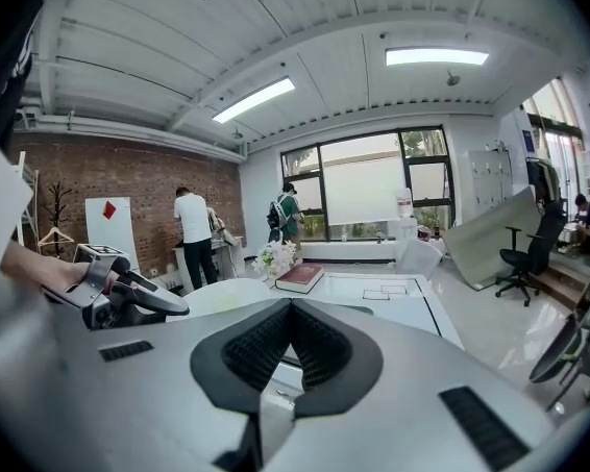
Seen from the camera, the spot at (235,160) lies at a depth of three hundred fifty-five centimetres.
The spot at (309,222) appears at a camera distance of three hundred fifty-nine centimetres.
The picture puts the spot at (355,267) at a depth of two hundred eighty-eight centimetres.
Relative to the camera, the spot at (333,173) sits at a depth of three hundred nineteen centimetres.
Depth comparison of the spot at (417,146) and the spot at (254,83): the farther is the spot at (417,146).
The spot at (214,124) appears at a camera distance of two hundred thirty-eight centimetres.
